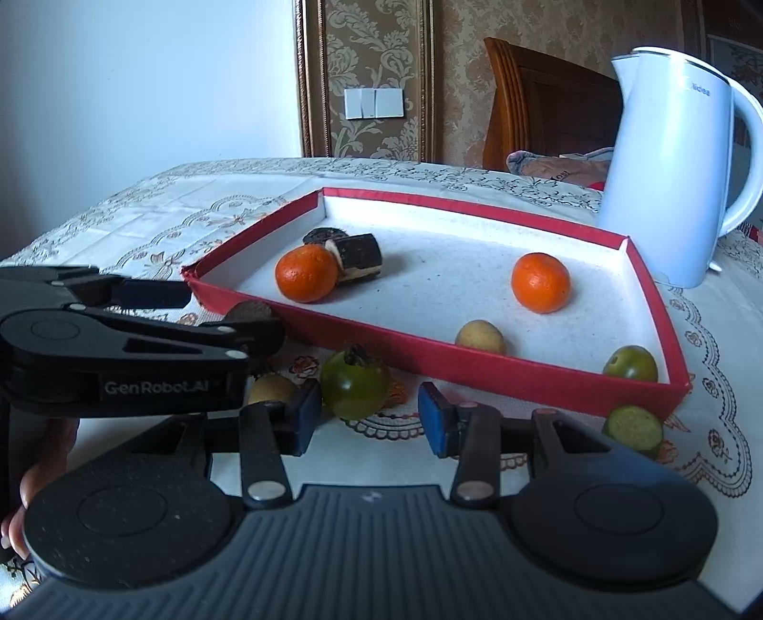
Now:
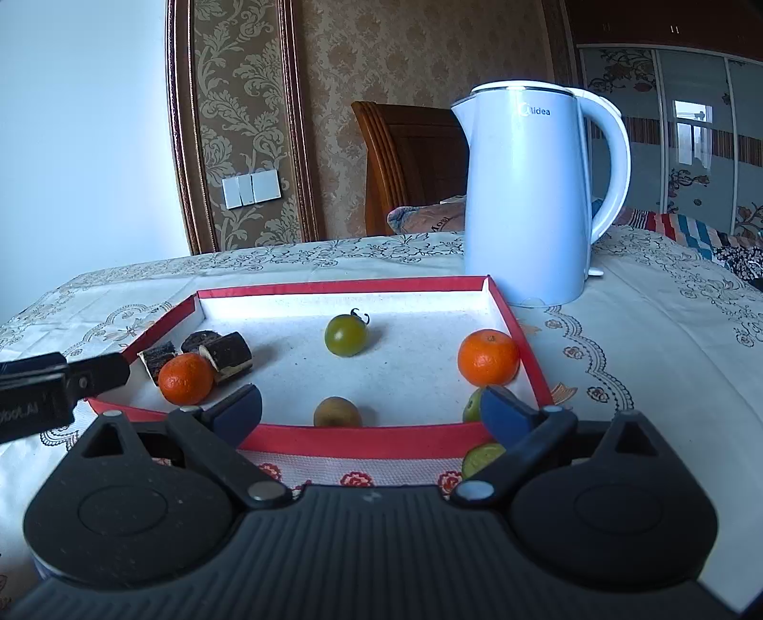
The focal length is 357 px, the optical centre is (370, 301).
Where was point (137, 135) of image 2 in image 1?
[257, 36]
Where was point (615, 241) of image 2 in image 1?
[730, 242]
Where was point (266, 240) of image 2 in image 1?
[382, 156]
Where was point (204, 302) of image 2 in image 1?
[328, 200]
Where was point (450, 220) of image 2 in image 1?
[571, 175]
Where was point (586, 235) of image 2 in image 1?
[717, 227]
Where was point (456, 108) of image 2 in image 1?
[616, 62]
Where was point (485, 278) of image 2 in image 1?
[624, 238]
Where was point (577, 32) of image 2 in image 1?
[709, 21]
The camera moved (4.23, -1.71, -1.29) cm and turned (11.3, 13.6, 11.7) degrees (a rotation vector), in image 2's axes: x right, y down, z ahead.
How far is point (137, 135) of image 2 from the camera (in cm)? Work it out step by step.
Match in image 1: (257, 36)
Lens distortion: too large to triangulate
Depth ≈ 74.9 cm
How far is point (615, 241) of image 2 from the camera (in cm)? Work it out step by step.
Match in image 1: (730, 242)
Lens distortion: too large to triangulate
Depth ≈ 53.0 cm
